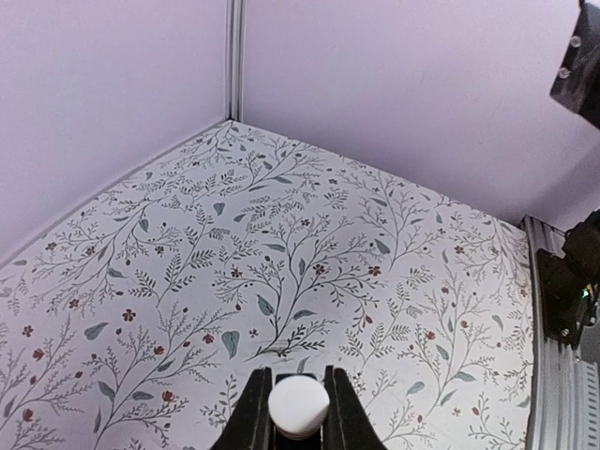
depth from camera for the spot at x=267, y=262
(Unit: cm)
40.8 cm

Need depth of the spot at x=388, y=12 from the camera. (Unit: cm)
48.8 cm

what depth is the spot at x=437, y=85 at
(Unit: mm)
525 mm

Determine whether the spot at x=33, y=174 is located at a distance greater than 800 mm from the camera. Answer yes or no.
No

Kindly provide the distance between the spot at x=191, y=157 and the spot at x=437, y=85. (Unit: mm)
488 mm

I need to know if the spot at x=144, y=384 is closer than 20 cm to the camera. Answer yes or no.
No

